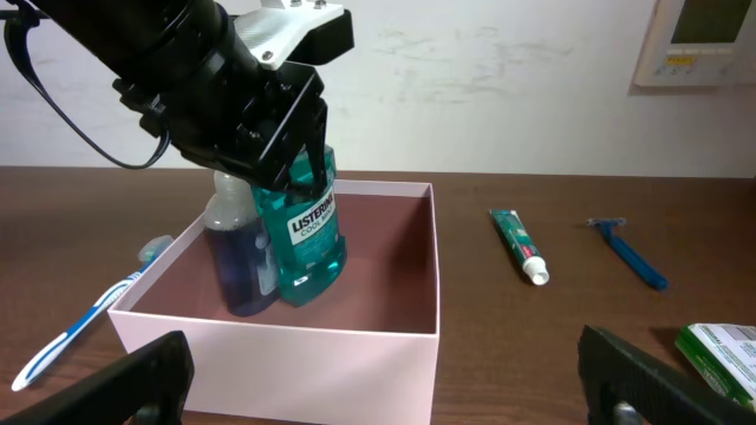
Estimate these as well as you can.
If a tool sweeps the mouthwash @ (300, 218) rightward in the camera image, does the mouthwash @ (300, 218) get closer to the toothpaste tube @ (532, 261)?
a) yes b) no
a
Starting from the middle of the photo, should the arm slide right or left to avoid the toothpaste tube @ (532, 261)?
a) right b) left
b
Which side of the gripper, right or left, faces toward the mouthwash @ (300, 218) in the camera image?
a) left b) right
a
